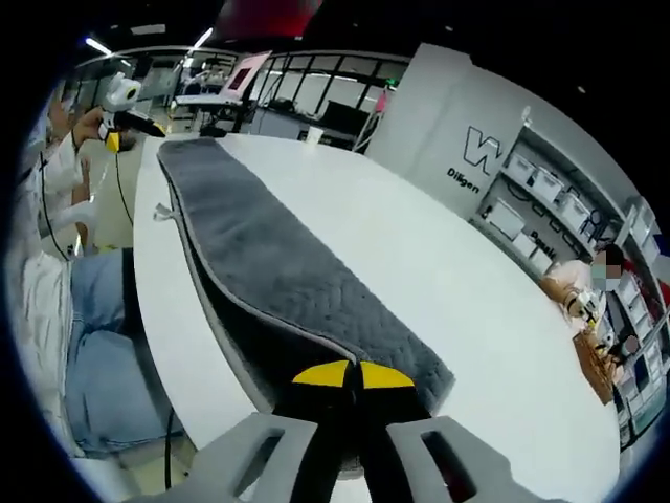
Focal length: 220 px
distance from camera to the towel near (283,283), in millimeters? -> Around 225 millimeters.
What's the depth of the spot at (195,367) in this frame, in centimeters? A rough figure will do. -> Maybe 12 centimeters.
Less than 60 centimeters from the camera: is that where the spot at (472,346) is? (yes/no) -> Yes.
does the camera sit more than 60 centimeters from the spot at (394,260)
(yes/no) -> No.
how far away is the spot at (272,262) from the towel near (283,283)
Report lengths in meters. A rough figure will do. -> Just about 0.03 meters.
